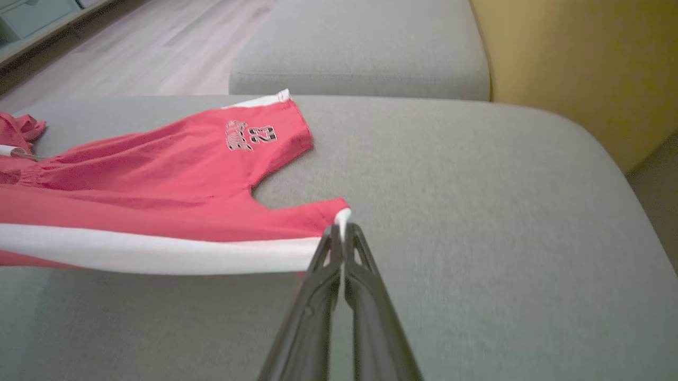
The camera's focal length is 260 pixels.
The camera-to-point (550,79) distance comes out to 40.8 centimeters.
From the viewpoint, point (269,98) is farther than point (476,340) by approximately 18.9 centimeters.
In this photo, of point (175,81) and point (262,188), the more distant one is point (175,81).
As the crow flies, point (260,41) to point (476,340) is 68.1 centimeters.
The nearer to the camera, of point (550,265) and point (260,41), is point (550,265).
